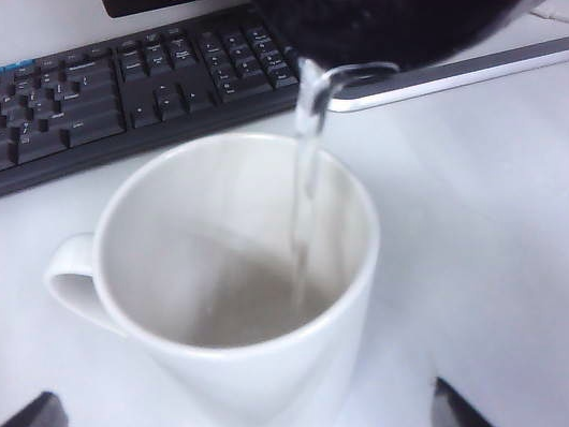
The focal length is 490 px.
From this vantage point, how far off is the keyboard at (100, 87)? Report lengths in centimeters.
36.2 centimeters.
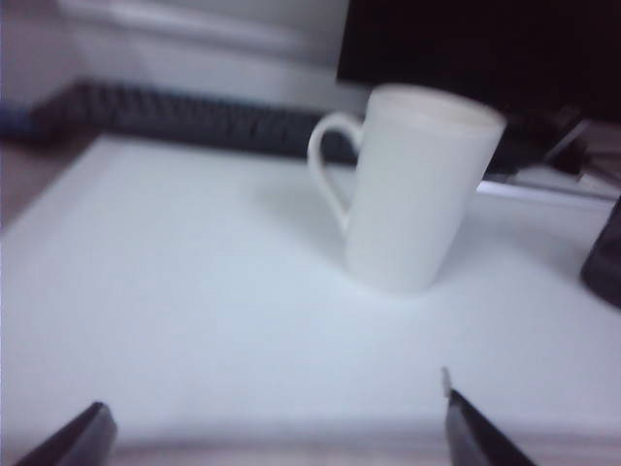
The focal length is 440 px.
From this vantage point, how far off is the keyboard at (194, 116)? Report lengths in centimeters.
48.5 centimeters.
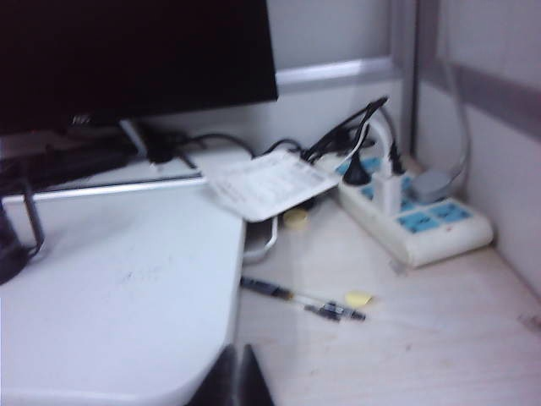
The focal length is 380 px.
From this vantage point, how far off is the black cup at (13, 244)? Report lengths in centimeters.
37.2 centimeters.
